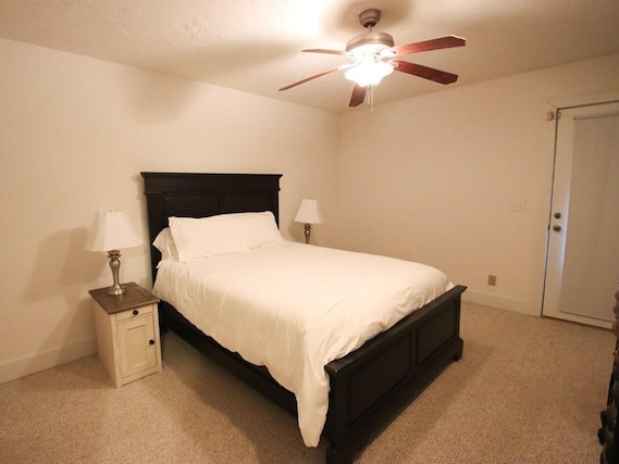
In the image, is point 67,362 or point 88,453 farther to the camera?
point 67,362

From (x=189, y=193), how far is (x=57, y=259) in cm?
116

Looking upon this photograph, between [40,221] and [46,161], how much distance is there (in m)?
0.44

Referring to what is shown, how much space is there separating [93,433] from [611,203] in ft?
13.7

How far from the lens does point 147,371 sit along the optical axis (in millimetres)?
2244

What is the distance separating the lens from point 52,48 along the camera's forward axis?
2.23 meters

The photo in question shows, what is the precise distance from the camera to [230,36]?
2183 mm

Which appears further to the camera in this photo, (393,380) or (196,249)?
(196,249)

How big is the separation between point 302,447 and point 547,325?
8.73 ft

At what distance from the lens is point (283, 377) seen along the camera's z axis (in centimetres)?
157

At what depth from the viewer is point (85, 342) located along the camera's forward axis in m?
2.50

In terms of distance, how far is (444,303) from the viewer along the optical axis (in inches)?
87.9

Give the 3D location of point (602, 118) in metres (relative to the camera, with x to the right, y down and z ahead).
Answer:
(2.50, -0.97, 2.87)

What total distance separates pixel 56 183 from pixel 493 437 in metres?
3.25

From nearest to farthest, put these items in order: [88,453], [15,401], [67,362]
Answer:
[88,453] < [15,401] < [67,362]

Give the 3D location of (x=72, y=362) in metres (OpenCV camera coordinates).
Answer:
(-1.85, 1.02, 2.43)

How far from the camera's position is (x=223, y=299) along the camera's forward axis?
1961 mm

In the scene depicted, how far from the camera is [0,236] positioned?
2.12 meters

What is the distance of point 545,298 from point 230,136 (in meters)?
3.55

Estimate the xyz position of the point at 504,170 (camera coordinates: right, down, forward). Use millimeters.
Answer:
(1962, -627, 3344)

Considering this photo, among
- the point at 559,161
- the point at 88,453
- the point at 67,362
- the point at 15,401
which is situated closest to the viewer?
the point at 88,453

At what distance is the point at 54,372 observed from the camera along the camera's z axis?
90.5 inches

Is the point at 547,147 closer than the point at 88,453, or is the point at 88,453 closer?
the point at 88,453
